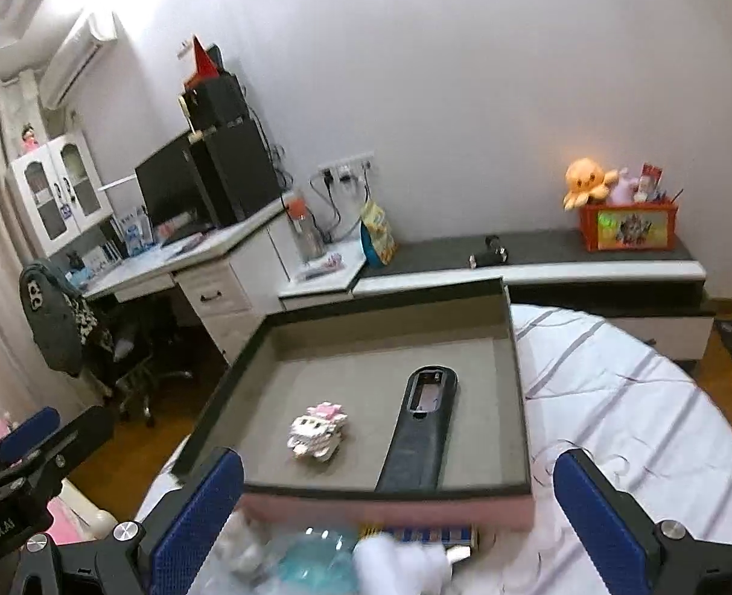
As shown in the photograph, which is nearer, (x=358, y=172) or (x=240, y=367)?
(x=240, y=367)

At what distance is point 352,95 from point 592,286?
1.066m

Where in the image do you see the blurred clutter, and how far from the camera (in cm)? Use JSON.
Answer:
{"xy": [343, 591], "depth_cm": 18.9}

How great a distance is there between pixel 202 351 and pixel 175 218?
0.880m

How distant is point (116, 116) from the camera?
164.9 cm

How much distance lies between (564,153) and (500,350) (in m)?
1.099

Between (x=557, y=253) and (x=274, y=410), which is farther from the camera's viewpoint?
(x=557, y=253)

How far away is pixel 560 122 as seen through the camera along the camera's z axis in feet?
3.455

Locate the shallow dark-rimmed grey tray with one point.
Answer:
(515, 392)

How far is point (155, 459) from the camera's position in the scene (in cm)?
143.3

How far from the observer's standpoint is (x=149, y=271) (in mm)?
1335

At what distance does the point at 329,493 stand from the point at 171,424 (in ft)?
5.850

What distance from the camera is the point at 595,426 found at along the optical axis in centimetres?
23.3

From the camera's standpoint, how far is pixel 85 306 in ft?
5.123

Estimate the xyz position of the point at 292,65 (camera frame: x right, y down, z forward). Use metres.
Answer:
(-0.303, -0.929, 1.254)

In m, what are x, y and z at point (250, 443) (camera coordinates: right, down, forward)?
(-0.118, 0.142, 0.339)

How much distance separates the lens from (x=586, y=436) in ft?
0.754

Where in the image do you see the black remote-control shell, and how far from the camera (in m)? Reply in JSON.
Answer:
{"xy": [422, 428], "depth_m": 0.276}

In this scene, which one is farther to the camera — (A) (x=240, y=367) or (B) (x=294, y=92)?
(B) (x=294, y=92)

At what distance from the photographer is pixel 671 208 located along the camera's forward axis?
849 millimetres
